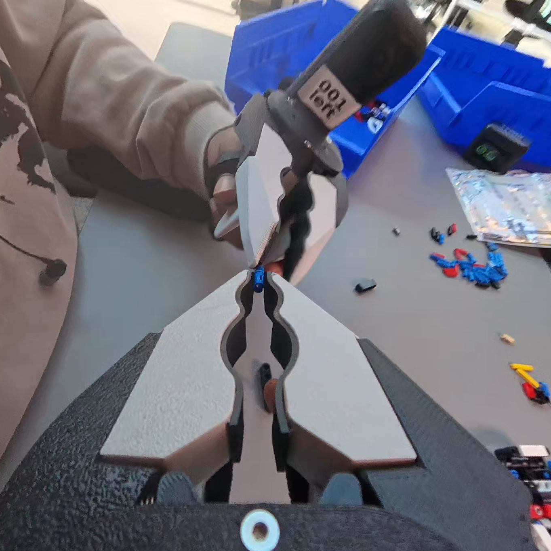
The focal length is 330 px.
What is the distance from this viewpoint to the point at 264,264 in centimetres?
21.3

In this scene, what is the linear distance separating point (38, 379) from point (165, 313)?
0.328 feet

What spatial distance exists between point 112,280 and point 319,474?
26.3cm

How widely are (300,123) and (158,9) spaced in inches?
110.00

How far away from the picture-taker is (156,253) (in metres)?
0.31

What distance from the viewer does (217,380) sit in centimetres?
7.8

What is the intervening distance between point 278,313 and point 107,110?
11.86 inches

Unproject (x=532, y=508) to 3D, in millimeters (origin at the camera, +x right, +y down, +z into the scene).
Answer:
(185, 170, 230)

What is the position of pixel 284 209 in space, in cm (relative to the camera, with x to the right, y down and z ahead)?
(0.5, -4.6, 24.0)

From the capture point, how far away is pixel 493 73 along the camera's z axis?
28.51 inches

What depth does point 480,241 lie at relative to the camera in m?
0.46

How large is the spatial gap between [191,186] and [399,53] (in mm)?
193

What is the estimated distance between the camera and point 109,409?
0.07 metres

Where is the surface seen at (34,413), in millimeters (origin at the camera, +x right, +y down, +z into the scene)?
(-163, 94, 203)

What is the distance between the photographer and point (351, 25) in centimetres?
21.3

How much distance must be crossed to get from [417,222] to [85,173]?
1.320 feet

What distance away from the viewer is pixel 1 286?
0.659 feet

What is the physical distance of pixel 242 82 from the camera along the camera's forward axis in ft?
1.54
